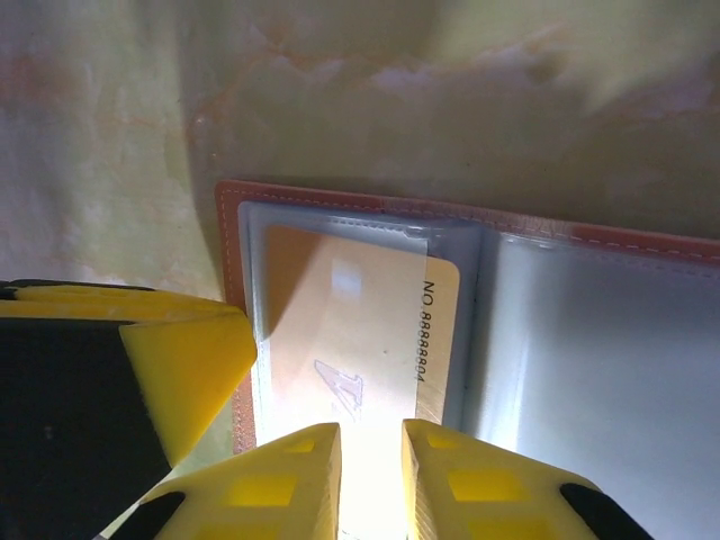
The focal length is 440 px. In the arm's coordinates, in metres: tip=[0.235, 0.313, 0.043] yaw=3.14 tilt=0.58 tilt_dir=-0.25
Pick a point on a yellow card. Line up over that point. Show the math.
Yellow card: at (360, 326)
Spot straight below the gripper: (405, 404)
Error right in the picture ≈ -0.012 m
Error up in the picture ≈ 0.018 m
Picture right, in the arm's axes = (cos(yaw), sin(yaw)) = (cos(3.14), sin(3.14)) = (-1.000, 0.002)
Picture up, in the arm's axes = (-sin(yaw), cos(yaw)) = (-0.002, -1.000)
Move = error right × picture right + error up × picture up = -0.012 × (-1.000, 0.002) + 0.018 × (-0.002, -1.000) = (0.012, -0.018) m
New position = tip + move = (0.235, 0.313) + (0.012, -0.018) = (0.247, 0.295) m
Distance to move = √(0.012² + (-0.018)²) = 0.022 m
Lined up to begin with (within 0.02 m)? 0.022 ≥ 0.02, so no
